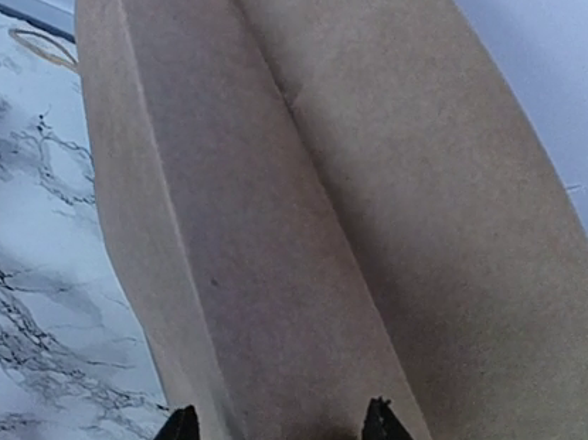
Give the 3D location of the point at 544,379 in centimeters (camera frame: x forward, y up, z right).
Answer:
(13.3, -5.1, 7.8)

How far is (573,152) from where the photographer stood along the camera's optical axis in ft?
1.087

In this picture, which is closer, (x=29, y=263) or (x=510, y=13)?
(x=510, y=13)

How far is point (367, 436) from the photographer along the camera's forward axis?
0.281ft

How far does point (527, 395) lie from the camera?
13.5cm

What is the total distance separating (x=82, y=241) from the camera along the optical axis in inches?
12.66

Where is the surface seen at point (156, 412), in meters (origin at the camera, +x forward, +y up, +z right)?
(0.304, -0.131, -0.091)

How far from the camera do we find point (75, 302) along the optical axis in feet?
1.012

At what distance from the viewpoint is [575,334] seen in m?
0.131

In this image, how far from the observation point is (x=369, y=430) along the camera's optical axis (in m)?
0.086

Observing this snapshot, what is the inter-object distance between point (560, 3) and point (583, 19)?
0.058 feet

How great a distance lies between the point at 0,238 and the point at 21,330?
6.7 centimetres

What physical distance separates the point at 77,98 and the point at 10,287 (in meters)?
0.155

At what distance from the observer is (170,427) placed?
8.4 cm

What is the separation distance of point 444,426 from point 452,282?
48mm

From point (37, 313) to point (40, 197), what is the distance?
0.084m

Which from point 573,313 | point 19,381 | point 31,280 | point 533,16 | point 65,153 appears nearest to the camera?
point 573,313

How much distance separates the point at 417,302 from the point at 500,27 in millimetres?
198

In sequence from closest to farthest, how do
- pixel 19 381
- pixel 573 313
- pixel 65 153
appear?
pixel 573 313
pixel 19 381
pixel 65 153

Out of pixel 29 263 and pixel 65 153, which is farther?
pixel 65 153

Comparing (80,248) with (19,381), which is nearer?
(19,381)

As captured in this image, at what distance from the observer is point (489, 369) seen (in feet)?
0.465

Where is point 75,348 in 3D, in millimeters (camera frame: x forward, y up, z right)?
(300, -89, -145)
